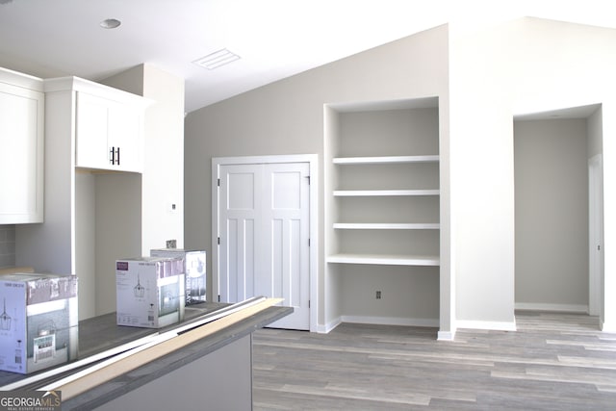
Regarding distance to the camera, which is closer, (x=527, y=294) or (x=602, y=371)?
(x=602, y=371)

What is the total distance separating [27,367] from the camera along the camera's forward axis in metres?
1.81

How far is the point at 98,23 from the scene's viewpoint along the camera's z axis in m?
4.20

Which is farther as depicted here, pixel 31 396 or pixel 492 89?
pixel 492 89

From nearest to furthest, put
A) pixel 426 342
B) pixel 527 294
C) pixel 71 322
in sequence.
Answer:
pixel 71 322, pixel 426 342, pixel 527 294

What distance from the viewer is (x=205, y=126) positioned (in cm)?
694

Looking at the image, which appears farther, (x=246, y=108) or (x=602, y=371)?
(x=246, y=108)

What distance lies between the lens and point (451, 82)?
249 inches

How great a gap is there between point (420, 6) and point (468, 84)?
1.65 m

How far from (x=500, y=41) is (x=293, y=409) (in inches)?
190

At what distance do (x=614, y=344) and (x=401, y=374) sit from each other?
2.54 metres

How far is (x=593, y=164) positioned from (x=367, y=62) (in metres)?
3.18

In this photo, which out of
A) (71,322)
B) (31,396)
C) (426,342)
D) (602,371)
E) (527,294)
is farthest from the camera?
(527,294)

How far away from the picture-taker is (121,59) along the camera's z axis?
15.9ft

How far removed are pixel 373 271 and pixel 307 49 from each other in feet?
9.12

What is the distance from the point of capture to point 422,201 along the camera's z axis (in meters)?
6.78

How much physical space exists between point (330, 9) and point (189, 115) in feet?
8.95

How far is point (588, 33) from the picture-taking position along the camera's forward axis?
6383mm

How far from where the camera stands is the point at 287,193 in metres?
6.61

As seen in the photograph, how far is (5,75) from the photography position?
12.6ft

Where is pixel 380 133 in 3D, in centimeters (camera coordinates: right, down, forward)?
(88, -87, 692)

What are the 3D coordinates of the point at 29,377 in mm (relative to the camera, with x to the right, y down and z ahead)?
(-863, 534, 1776)

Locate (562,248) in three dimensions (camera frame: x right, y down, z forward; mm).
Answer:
(3446, 586, 7762)
